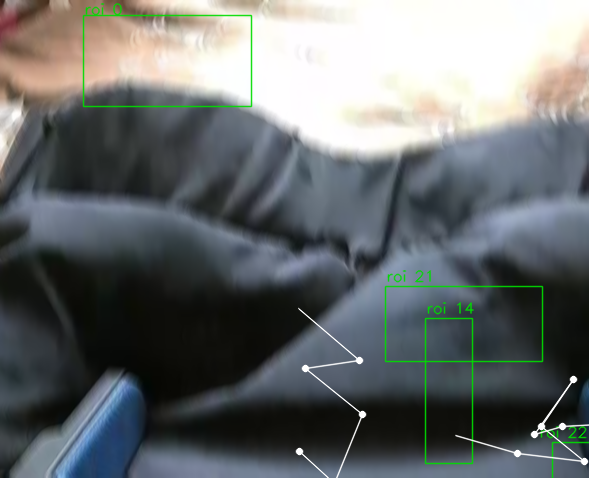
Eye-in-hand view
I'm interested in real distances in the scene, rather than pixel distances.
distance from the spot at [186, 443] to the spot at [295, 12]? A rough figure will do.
They're about 52 centimetres apart.
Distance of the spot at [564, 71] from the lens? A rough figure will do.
Looks like 37 centimetres.
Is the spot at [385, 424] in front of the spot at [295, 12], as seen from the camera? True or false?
True.
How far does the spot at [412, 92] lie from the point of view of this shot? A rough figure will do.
I'd say 38 centimetres.
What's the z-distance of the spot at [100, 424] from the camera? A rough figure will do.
Its depth is about 9 centimetres.
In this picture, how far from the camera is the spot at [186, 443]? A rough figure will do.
That's 11 centimetres.
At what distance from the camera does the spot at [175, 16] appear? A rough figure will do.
About 54 centimetres from the camera.
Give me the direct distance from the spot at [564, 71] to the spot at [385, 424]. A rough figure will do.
Around 38 centimetres, point to point.
